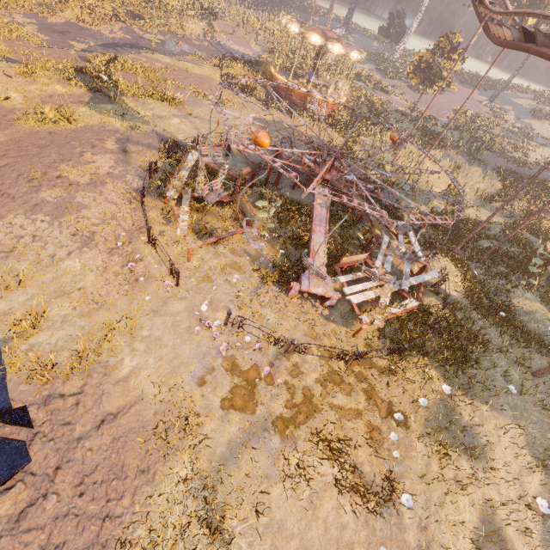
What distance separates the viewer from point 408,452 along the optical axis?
24.1 ft

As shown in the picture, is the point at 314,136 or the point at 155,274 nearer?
the point at 155,274

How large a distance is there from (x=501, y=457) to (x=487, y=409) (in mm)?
1255

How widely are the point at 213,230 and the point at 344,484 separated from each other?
868cm

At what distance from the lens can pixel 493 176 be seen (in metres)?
25.3

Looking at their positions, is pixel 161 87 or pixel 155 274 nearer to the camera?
pixel 155 274

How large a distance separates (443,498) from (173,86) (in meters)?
24.9

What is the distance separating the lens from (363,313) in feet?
33.3

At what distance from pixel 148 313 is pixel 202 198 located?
18.8ft

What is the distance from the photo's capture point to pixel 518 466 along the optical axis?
7.87 m

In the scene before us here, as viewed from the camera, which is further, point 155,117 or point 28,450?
point 155,117

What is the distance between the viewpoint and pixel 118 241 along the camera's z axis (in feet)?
29.0

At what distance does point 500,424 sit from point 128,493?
33.9 feet

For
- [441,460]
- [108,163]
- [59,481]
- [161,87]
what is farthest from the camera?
[161,87]

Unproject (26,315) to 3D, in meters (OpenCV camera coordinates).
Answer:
(-6.28, 1.03, 6.94)

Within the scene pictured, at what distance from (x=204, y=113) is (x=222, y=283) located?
14248 mm

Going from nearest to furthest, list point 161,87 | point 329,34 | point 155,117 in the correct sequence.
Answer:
point 155,117
point 161,87
point 329,34

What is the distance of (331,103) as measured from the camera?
26.0 meters

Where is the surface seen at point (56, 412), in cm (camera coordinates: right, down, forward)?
(-465, 293, 585)

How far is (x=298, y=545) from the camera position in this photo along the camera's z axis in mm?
5555

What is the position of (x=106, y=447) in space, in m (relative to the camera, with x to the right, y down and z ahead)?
(-3.52, 3.59, 5.73)

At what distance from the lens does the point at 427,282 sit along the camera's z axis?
45.7 ft

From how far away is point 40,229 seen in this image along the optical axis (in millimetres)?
8484
